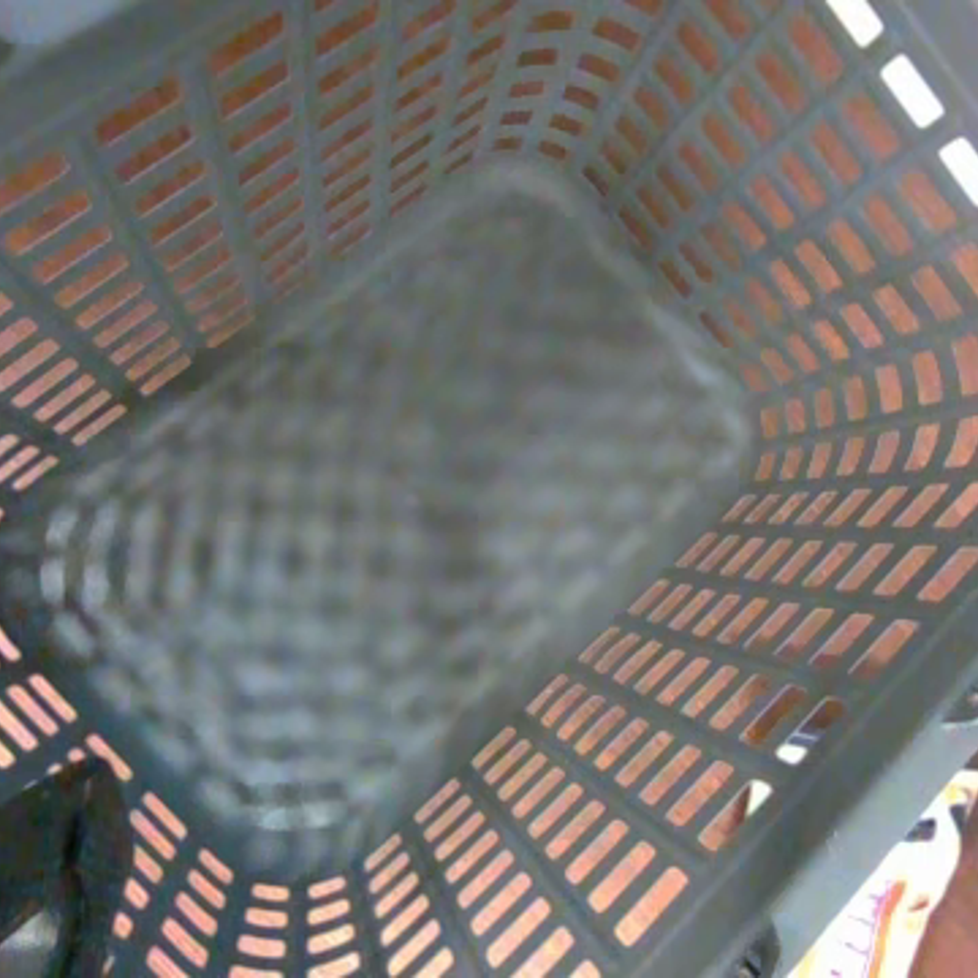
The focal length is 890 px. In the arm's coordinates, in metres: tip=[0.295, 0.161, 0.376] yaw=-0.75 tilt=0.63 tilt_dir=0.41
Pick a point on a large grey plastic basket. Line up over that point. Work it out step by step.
Large grey plastic basket: at (50, 205)
Where the gripper would land: (362, 636)
Gap right in the image ≈ -0.102 m
Gap up in the image ≈ 0.128 m
Image right, in the arm's axes = (cos(yaw), sin(yaw)) = (cos(-0.75), sin(-0.75)) = (0.732, -0.682)
Image up, in the arm's axes = (-sin(yaw), cos(yaw)) = (0.682, 0.732)
Move = gap right · image right + gap up · image up = -0.102 · (0.732, -0.682) + 0.128 · (0.682, 0.732) = (0.013, 0.163) m
Target = tip + move = (0.295, 0.161) + (0.013, 0.163) = (0.308, 0.324) m
Length of the move = √(0.013² + 0.163²) = 0.164 m
Already lined up (within 0.02 m)? 0.164 ≥ 0.02, so no
